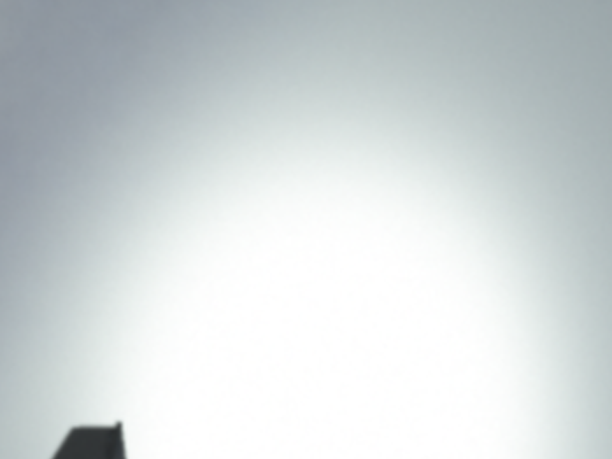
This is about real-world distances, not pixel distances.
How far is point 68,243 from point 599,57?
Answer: It's about 147 mm.
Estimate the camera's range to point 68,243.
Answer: It's roughly 357 mm from the lens.
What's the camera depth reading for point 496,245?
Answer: Estimated at 352 mm.
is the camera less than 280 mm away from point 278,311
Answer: Nope
